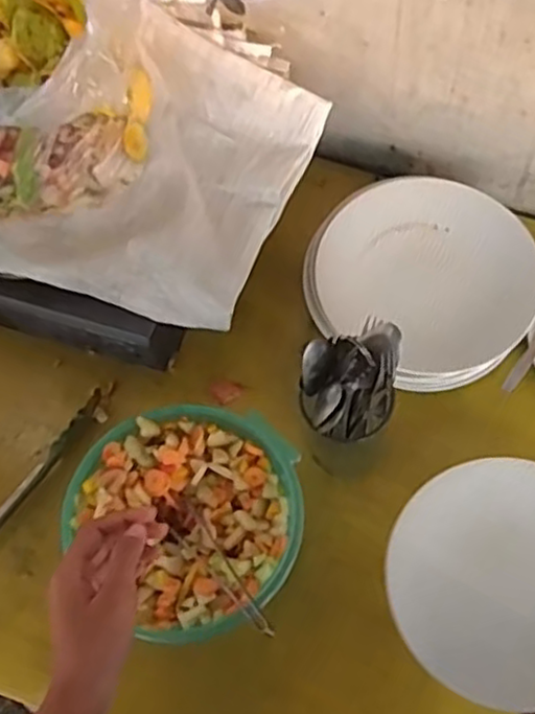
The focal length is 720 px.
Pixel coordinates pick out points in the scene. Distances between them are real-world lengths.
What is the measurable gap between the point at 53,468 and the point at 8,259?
18.9 centimetres

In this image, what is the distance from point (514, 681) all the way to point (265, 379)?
371 mm

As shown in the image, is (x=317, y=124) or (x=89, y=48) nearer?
(x=89, y=48)

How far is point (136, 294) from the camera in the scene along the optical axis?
0.62m

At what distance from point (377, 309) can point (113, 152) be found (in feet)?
0.84

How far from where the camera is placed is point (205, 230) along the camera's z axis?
25.09 inches

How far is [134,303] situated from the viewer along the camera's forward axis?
623mm

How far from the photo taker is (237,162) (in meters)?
0.67

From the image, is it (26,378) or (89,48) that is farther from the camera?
(26,378)

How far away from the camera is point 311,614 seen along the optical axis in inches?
24.24

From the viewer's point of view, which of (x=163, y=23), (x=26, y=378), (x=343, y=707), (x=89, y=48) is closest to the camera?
(x=89, y=48)

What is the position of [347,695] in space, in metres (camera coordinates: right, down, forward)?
(0.068, 0.287, 0.584)

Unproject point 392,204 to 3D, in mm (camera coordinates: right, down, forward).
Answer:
(122, -146, 696)

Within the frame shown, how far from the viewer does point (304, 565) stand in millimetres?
635

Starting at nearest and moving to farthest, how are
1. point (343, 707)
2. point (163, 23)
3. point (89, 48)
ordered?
point (89, 48), point (343, 707), point (163, 23)

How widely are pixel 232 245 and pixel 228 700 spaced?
1.269 feet

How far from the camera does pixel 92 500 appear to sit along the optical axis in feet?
1.98

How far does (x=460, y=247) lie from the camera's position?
2.197 feet

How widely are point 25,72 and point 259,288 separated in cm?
28.7

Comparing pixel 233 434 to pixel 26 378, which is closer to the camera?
pixel 233 434

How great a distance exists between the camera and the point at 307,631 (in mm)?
609

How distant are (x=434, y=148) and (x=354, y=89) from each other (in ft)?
0.34

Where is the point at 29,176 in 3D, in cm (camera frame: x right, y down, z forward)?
(-17.8, -13.6, 58.3)
